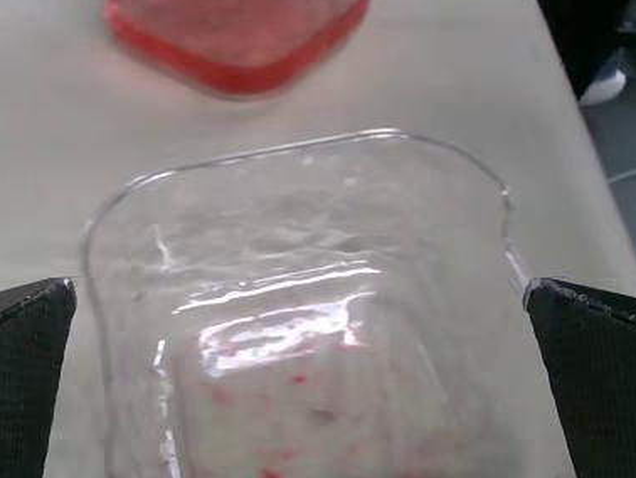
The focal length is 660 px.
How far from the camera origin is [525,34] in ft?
1.509

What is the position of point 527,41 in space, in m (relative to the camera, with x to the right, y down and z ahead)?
(0.136, -0.129, 0.455)

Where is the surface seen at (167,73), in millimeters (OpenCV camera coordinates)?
(-94, -103, 410)

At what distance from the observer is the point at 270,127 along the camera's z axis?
1.240 ft

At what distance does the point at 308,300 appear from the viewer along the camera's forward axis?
0.983 ft

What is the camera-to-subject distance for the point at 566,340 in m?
0.096

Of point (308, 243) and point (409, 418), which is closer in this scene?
point (409, 418)

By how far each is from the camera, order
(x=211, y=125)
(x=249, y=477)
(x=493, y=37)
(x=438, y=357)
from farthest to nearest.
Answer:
1. (x=493, y=37)
2. (x=211, y=125)
3. (x=438, y=357)
4. (x=249, y=477)

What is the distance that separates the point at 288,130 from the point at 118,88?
111 millimetres

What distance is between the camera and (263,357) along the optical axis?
10.92 inches

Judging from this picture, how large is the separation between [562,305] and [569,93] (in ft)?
1.168

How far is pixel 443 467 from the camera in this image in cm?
25.1

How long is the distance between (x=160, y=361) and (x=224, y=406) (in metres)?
0.034

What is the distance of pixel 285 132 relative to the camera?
375 mm

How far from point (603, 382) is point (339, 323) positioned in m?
0.209

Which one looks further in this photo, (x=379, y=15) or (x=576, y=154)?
(x=379, y=15)

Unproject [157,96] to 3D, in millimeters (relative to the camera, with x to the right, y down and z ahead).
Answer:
(-96, -85, 392)

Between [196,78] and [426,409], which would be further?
[196,78]

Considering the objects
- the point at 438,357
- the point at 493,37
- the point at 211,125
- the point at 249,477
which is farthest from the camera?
the point at 493,37

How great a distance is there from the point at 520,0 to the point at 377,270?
279mm

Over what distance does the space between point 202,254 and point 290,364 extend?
0.071m

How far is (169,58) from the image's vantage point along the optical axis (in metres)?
0.402

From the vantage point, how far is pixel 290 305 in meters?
0.297
